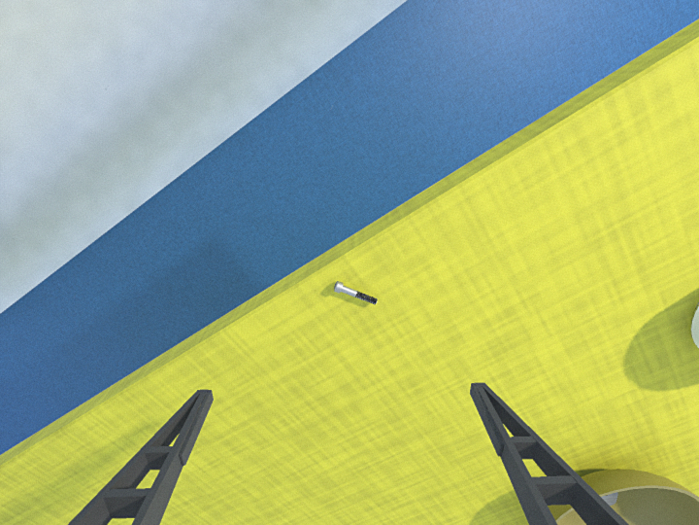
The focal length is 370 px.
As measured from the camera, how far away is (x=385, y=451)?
0.335 m

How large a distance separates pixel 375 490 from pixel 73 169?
40.0 cm

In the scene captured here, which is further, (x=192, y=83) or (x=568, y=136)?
(x=192, y=83)

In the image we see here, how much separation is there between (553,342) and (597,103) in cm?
16.9

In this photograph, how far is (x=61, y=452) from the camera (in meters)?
0.333

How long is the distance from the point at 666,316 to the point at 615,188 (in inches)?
4.60

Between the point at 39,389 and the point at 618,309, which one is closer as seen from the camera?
the point at 618,309

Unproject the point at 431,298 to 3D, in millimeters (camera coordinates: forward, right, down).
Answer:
(267, 59, 26)

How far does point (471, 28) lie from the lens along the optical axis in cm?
92.5

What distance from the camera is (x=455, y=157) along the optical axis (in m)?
1.059

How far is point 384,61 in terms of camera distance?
956 mm

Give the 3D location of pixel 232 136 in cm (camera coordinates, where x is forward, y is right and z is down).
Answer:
(103.2, -32.5, -35.0)

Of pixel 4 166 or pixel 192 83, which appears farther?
pixel 192 83

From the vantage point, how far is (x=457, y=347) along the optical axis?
28.5cm

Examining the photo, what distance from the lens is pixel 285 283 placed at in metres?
0.277

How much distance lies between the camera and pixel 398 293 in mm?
264

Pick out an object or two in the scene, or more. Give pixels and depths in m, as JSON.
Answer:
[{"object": "bowl", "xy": [638, 501], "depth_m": 0.360}, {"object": "bolt", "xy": [353, 293], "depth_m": 0.257}]

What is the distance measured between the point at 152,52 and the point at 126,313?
1284mm
